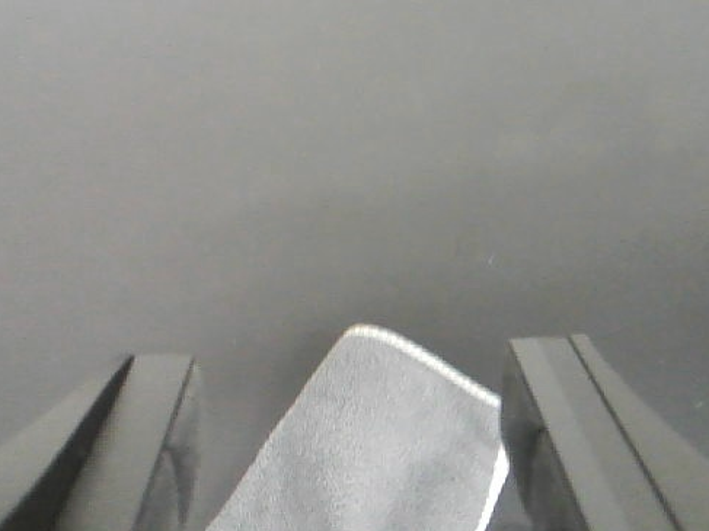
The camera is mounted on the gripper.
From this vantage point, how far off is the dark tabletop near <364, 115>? It's about 43.9 centimetres away.
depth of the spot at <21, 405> Close to 36.1 centimetres.
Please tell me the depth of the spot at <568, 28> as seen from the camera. Depth: 46.9 centimetres.
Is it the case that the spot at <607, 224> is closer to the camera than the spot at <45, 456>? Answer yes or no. no
